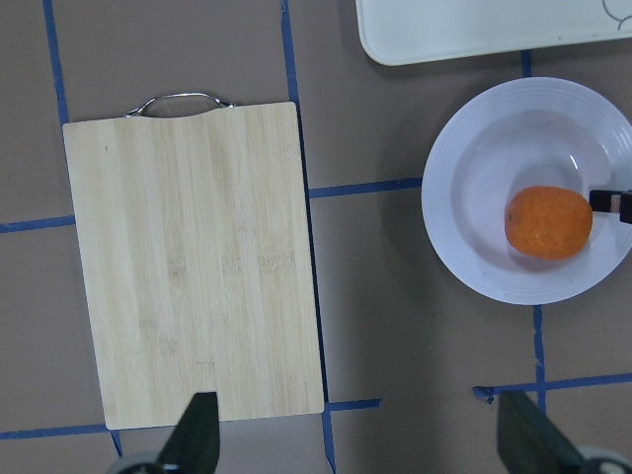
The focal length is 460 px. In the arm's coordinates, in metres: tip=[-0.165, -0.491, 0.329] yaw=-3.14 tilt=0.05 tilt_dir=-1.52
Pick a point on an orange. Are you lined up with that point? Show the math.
Orange: pixel (547, 217)
Where the gripper would land: (333, 270)
Gap right in the image ≈ 0.196 m
Gap up in the image ≈ 0.056 m
Image right, in the arm's axes = (cos(yaw), sin(yaw)) = (cos(-3.14), sin(-3.14)) = (-1.000, -0.002)
Image up, in the arm's axes = (-sin(yaw), cos(yaw)) = (0.002, -1.000)
Move = gap right · image right + gap up · image up = 0.196 · (-1.000, -0.002) + 0.056 · (0.002, -1.000) = (-0.196, -0.056) m
New position = tip + move = (-0.165, -0.491) + (-0.196, -0.056) = (-0.361, -0.547) m
Distance to move = √((-0.196)² + (-0.056)²) = 0.204 m
Lined up (within 0.02 m)? 0.204 ≥ 0.02, so no
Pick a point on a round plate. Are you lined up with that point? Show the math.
Round plate: pixel (534, 130)
Where the gripper would land: (333, 270)
Gap right in the image ≈ 0.206 m
Gap up in the image ≈ 0.143 m
Image right, in the arm's axes = (cos(yaw), sin(yaw)) = (cos(-3.14), sin(-3.14)) = (-1.000, -0.002)
Image up, in the arm's axes = (-sin(yaw), cos(yaw)) = (0.002, -1.000)
Move = gap right · image right + gap up · image up = 0.206 · (-1.000, -0.002) + 0.143 · (0.002, -1.000) = (-0.206, -0.143) m
New position = tip + move = (-0.165, -0.491) + (-0.206, -0.143) = (-0.371, -0.634) m
Distance to move = √((-0.206)² + (-0.143)²) = 0.251 m
Lined up (within 0.02 m)? 0.251 ≥ 0.02, so no
